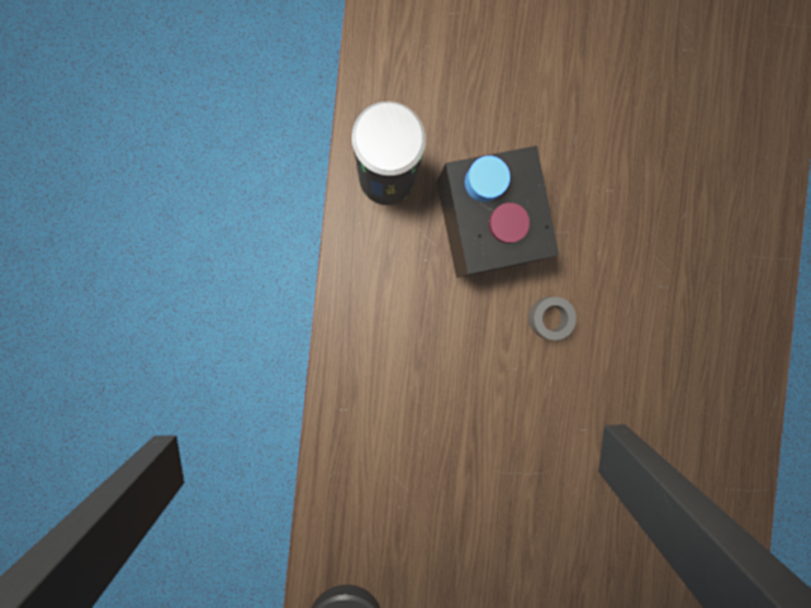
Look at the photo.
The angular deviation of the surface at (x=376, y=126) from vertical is 90 deg.
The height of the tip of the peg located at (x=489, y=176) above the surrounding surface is 0.019 m.
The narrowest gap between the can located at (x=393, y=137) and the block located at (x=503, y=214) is 0.027 m.
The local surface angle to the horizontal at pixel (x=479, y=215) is 0 deg.
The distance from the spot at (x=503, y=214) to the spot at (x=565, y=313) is 0.153 m.
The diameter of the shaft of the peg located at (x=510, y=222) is 0.041 m.
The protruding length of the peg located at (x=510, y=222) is 0.008 m.
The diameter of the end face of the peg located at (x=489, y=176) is 0.041 m.
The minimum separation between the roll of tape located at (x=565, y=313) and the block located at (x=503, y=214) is 0.046 m.
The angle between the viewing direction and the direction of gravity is 4 deg.
